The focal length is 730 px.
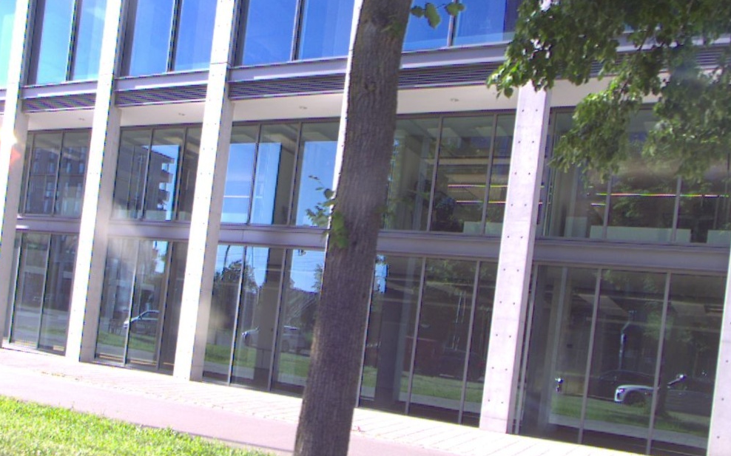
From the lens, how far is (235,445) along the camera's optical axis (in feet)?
30.7

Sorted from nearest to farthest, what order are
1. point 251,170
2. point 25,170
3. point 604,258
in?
point 604,258 < point 251,170 < point 25,170

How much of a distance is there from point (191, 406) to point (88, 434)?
4.32 meters

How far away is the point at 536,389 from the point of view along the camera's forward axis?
17.0m

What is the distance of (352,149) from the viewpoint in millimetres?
3622

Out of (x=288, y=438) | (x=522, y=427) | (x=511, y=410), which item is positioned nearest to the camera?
(x=288, y=438)

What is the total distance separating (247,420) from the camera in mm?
11709

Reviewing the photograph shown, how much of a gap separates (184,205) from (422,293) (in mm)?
8937

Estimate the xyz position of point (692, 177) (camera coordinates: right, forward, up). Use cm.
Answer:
(227, 551, 31)

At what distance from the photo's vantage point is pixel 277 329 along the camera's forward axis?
18224 millimetres

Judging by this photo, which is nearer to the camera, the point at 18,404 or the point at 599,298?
the point at 18,404

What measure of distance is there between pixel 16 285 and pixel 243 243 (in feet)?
29.3

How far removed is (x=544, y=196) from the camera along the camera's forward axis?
52.9 ft

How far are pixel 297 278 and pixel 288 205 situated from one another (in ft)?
8.82

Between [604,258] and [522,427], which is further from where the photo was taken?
[522,427]

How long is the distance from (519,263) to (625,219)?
45.5 feet

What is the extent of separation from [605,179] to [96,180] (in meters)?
15.7

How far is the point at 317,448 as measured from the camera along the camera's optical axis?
981 centimetres

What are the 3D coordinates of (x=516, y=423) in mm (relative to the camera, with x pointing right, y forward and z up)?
(3161, 15422, -3960)

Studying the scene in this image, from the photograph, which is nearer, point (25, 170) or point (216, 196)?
point (216, 196)

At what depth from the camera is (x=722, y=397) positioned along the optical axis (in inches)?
485

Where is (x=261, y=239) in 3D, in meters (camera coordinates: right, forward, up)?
(-2.70, 18.75, -0.27)

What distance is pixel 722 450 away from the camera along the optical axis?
12.2 m
